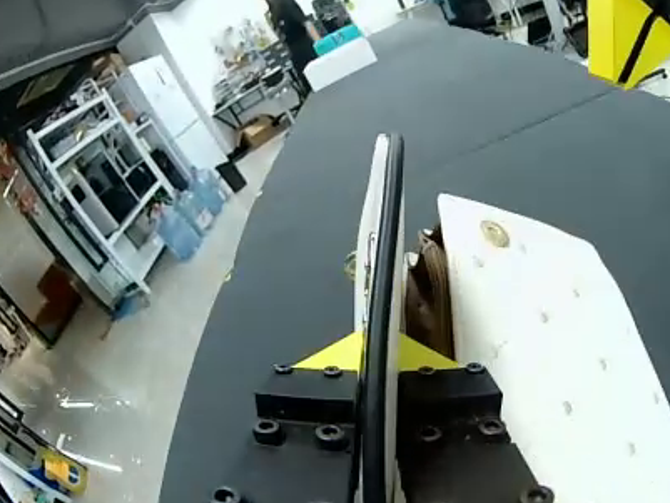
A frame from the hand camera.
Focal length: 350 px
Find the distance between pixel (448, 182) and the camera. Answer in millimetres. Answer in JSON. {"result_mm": 419}
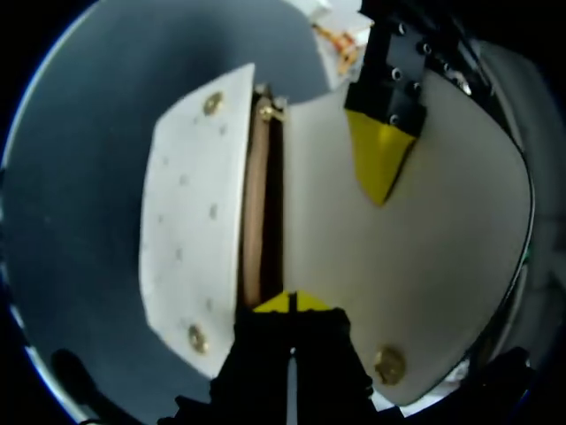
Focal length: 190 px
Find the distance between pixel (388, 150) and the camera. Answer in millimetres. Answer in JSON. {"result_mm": 66}
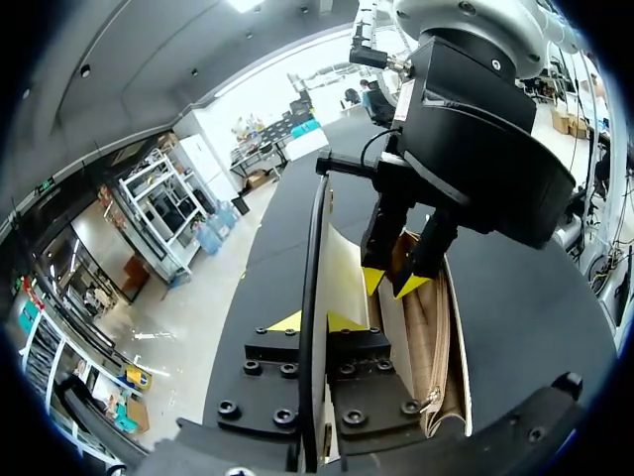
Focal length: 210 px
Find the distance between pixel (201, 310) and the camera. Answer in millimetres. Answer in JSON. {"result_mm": 2081}
